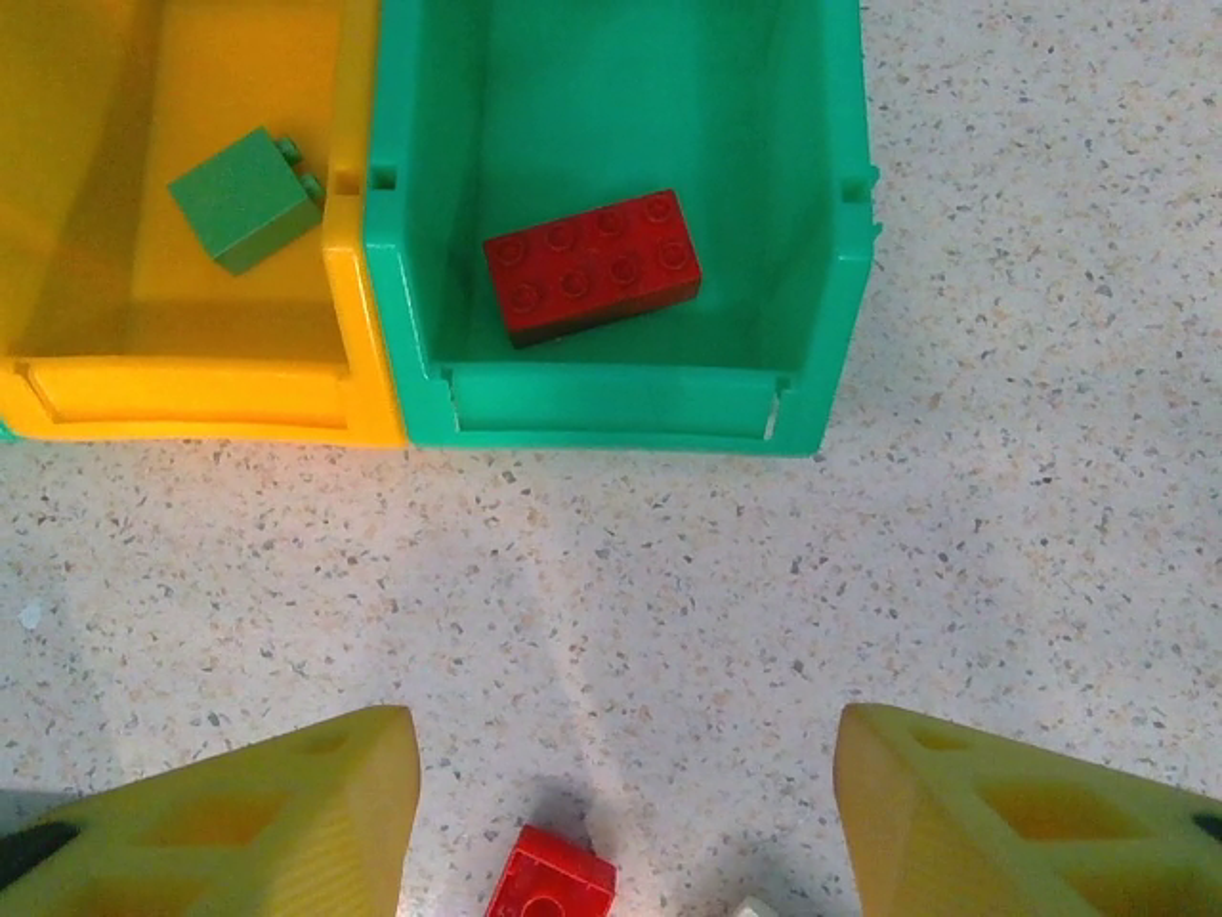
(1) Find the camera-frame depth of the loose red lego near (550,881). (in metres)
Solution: 0.211 metres
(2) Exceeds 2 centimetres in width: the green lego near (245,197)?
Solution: Yes
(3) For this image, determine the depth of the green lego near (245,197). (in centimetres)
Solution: 24.5 centimetres
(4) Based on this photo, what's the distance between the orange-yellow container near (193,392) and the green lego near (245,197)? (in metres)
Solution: 0.073 metres
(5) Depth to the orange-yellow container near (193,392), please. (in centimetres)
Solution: 21.6 centimetres
